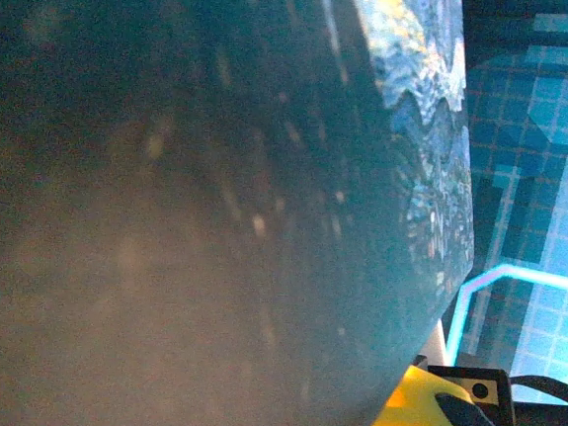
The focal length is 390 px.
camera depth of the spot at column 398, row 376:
7 cm.
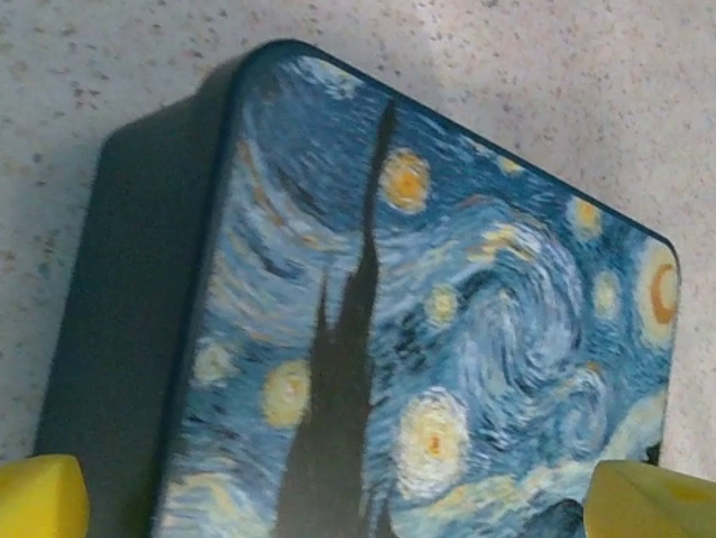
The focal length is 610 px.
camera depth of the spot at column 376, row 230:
12 cm.
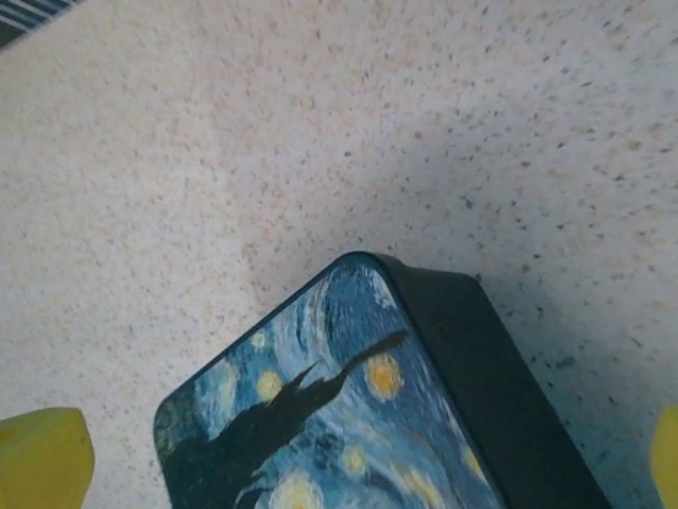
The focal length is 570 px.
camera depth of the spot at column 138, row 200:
38 cm.
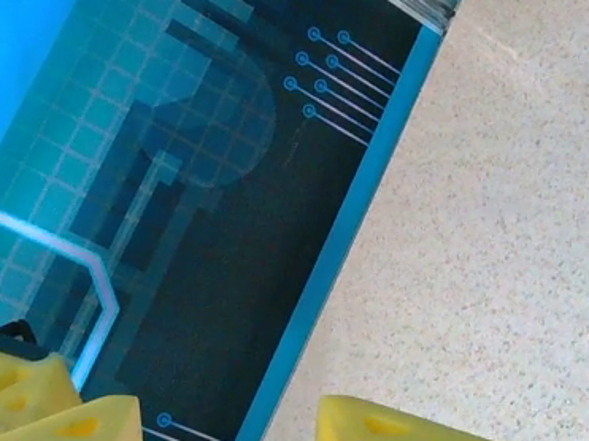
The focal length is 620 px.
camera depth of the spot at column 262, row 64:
78 cm.
